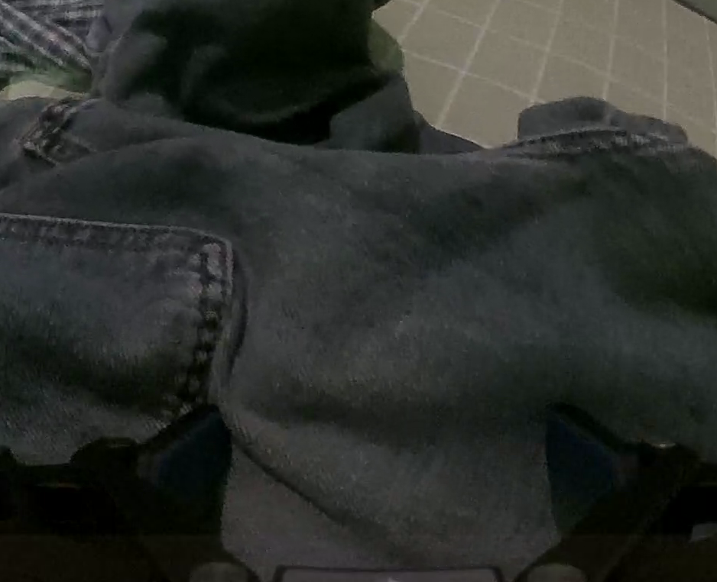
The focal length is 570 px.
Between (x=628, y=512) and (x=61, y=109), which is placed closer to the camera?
(x=628, y=512)

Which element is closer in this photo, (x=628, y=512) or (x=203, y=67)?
(x=628, y=512)

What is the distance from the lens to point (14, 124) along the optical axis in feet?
0.552

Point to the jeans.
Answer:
[388, 273]

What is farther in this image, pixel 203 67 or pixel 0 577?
pixel 203 67

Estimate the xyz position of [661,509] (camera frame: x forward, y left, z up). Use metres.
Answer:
(0.071, -0.045, -0.033)

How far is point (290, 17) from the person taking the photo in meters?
0.190

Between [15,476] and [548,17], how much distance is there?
33.9 centimetres

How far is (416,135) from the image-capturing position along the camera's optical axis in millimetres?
226

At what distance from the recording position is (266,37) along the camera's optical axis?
0.194m

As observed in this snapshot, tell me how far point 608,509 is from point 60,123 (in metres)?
0.187

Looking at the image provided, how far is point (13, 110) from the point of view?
0.171m

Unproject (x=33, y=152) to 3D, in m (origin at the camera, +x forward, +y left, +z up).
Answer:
(0.165, 0.111, 0.046)

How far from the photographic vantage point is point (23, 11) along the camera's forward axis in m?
0.234

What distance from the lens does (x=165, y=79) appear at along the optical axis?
198mm

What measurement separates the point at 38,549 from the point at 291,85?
7.50 inches

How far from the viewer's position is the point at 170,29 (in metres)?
0.188

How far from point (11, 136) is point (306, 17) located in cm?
11.6
